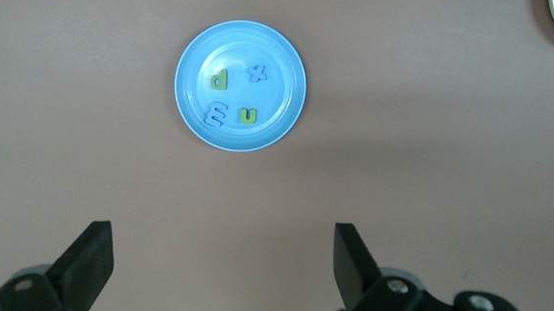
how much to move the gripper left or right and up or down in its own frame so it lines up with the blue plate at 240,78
Move 0.1 cm left and 6.1 cm up.

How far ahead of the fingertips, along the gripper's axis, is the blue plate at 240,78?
Close to 43.5 cm.

